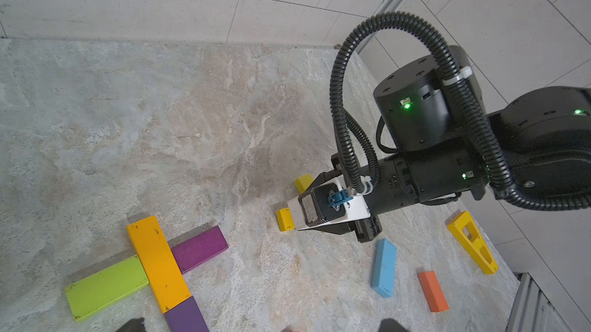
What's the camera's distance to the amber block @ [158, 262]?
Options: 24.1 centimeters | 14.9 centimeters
24.1 centimeters
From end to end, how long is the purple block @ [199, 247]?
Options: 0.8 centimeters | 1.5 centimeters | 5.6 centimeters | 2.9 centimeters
5.6 centimeters
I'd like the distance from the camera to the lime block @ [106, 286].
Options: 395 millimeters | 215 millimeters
215 millimeters
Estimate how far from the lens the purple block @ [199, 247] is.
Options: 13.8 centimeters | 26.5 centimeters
26.5 centimeters
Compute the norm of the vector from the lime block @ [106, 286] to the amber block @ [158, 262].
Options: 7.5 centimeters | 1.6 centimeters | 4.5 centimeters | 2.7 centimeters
4.5 centimeters
